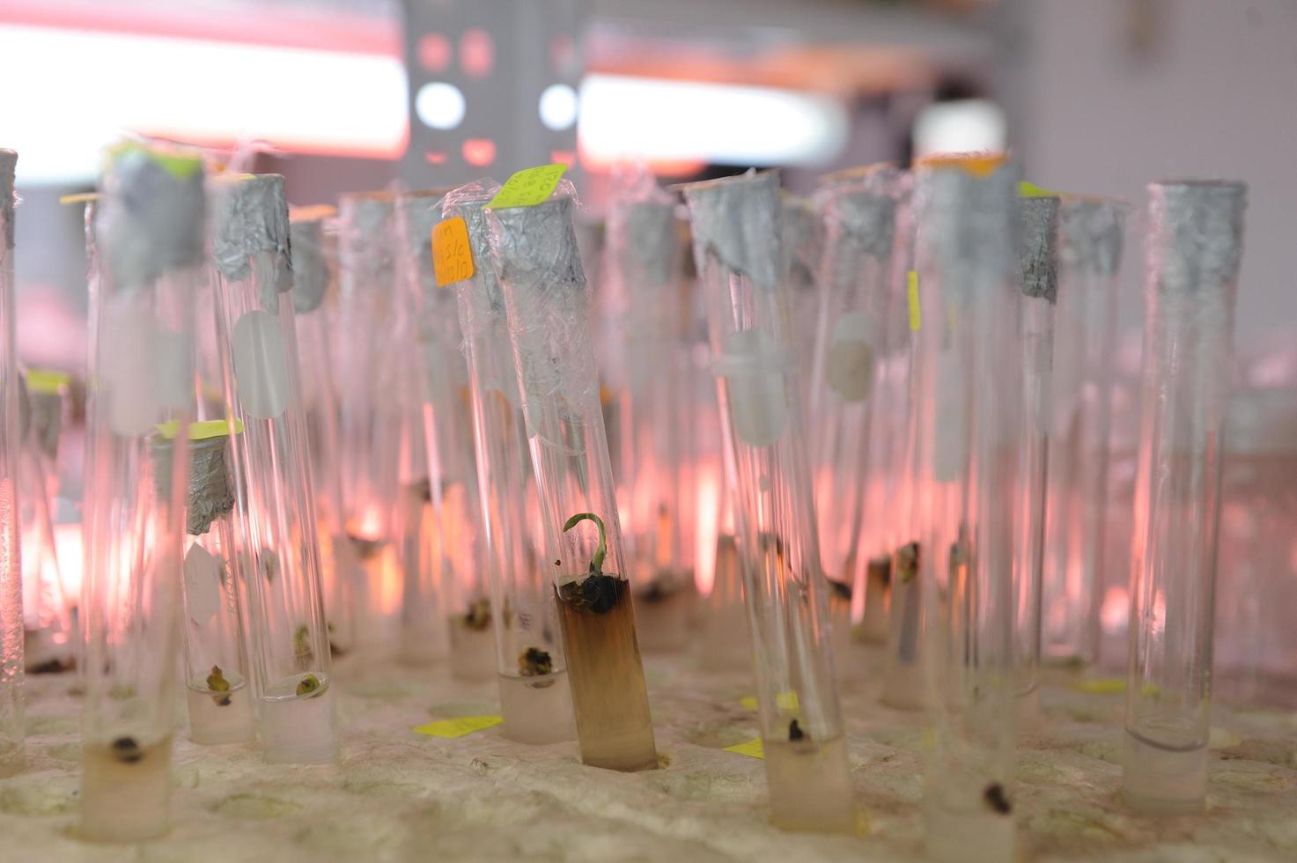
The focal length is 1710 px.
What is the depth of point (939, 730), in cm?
36.2
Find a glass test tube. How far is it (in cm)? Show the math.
Pixel: (136, 484)
Edges: (121, 837), (152, 147)
Size in pixels = √((152 − 121)² + (837 − 147)²) = 691 px
True size ≈ 15.0 cm
Depth = focal length × true size / size in pixels = 1710 × 15.0 / 691 = 37.1 cm
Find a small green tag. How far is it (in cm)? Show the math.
Pixel: (458, 726)
Edges: (416, 731), (504, 720)
Size in pixels = √((504 − 416)² + (731 − 720)²) = 89 px
True size ≈ 2.3 cm
Depth = focal length × true size / size in pixels = 1710 × 2.3 / 89 = 44.2 cm
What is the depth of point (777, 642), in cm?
38.3
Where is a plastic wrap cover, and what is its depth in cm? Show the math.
Pixel: (546, 300)
Edges: (531, 207), (572, 411)
Size in pixels = √((572 − 531)² + (411 − 207)²) = 208 px
True size ≈ 5.0 cm
Depth = focal length × true size / size in pixels = 1710 × 5.0 / 208 = 41.1 cm
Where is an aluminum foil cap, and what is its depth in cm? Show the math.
Pixel: (151, 213)
Edges: (140, 284), (159, 147)
Size in pixels = √((159 − 140)² + (284 − 147)²) = 138 px
True size ≈ 2.9 cm
Depth = focal length × true size / size in pixels = 1710 × 2.9 / 138 = 35.9 cm
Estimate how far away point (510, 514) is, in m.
0.448
